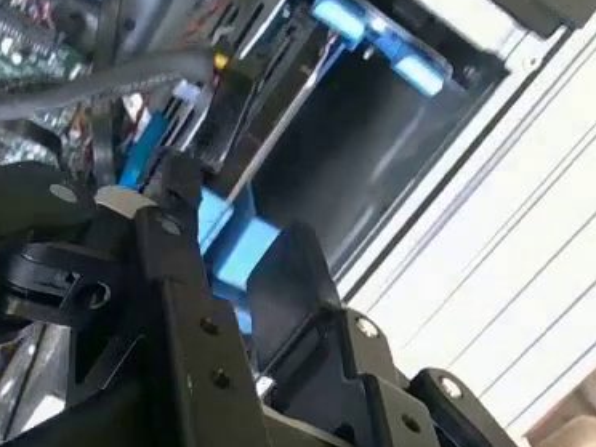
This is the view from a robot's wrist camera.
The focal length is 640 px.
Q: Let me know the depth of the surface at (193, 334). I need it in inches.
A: It's roughly 3.4 in from the lens.
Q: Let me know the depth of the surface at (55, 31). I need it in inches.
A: It's roughly 12.0 in from the lens.
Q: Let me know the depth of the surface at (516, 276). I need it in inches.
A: It's roughly 17.2 in from the lens.
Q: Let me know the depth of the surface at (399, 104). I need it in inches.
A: It's roughly 10.2 in from the lens.
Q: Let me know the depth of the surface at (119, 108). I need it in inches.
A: It's roughly 11.2 in from the lens.
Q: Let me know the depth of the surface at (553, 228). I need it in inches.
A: It's roughly 16.8 in from the lens.
